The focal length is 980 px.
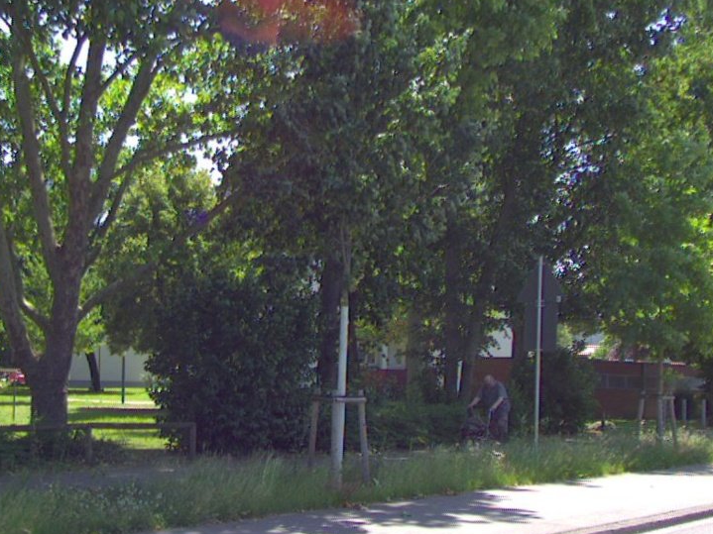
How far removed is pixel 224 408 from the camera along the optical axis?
645 inches

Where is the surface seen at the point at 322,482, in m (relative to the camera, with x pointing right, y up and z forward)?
(-0.37, -2.34, 11.18)

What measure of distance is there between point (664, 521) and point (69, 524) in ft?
21.7

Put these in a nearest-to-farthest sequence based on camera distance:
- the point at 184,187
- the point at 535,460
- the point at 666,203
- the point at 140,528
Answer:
the point at 140,528 < the point at 535,460 < the point at 666,203 < the point at 184,187

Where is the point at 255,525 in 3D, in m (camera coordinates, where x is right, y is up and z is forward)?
(-0.95, -2.37, 9.31)

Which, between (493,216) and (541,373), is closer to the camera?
(493,216)

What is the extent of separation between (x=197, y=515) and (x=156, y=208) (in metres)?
31.8

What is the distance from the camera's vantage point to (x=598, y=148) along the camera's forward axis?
81.1 ft

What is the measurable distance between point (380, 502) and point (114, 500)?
3.10 meters

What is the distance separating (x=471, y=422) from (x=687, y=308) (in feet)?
15.4

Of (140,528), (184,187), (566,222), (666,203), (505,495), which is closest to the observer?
(140,528)

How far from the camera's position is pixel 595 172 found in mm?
26425

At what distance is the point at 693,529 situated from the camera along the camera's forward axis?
1118cm

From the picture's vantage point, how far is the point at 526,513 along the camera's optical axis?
35.9ft

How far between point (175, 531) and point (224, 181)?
379 inches

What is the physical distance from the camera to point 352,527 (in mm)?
9426

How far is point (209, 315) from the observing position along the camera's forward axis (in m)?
17.6

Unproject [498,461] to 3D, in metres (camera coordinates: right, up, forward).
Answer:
(1.94, -2.64, 14.41)

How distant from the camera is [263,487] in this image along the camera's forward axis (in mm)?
10379

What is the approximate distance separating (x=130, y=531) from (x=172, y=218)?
115 ft

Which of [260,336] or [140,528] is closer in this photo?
[140,528]

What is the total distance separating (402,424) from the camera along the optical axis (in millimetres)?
19941

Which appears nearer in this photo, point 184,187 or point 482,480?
point 482,480
